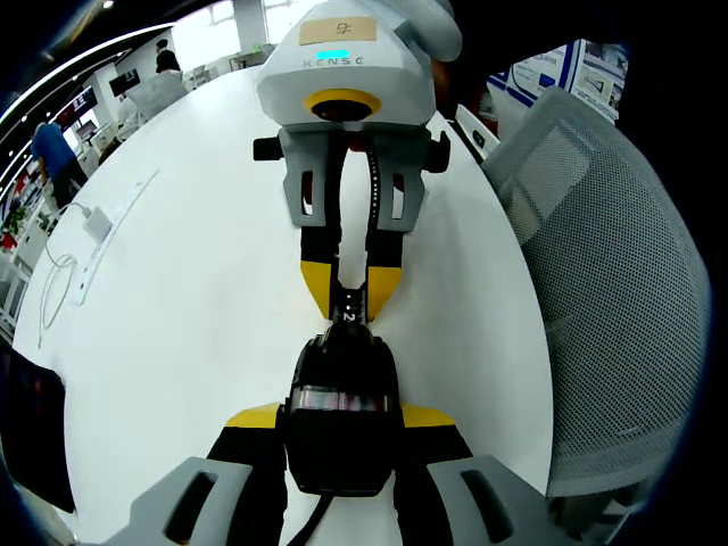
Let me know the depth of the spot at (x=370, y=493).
Roughly 7.0 centimeters.
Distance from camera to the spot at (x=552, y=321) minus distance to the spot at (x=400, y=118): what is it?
Just about 10.3 centimeters.
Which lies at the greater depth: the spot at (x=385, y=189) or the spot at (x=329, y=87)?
That would be the spot at (x=385, y=189).
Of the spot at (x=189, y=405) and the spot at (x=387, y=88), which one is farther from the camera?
The spot at (x=189, y=405) sits farther back.
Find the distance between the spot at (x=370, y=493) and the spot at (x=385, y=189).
Best guess: 14.9 centimeters.
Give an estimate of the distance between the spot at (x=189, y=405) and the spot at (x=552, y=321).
They're about 34.8 centimeters apart.
